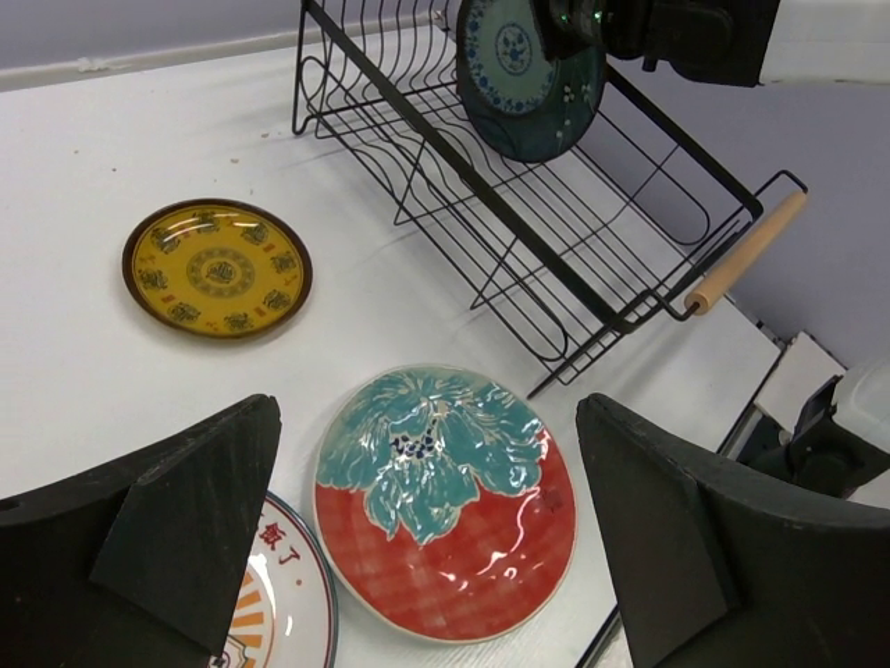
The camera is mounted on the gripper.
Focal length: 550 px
(1) Is the yellow-brown plate at <214, 267>'s pixel x-coordinate greater than half the image width?
Solution: no
(2) If the image were mistakenly rotated a full 360 degrees, which side of centre would the yellow-brown plate at <214, 267> land on, right or left?
Solution: left
